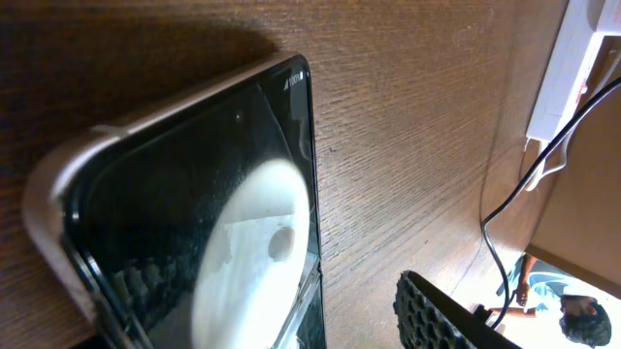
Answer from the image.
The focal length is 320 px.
Aligning the fingers with the phone, as seen in the wrist camera, takes a vertical move of 4.5 cm up.
To center on the phone, the arm must translate left.
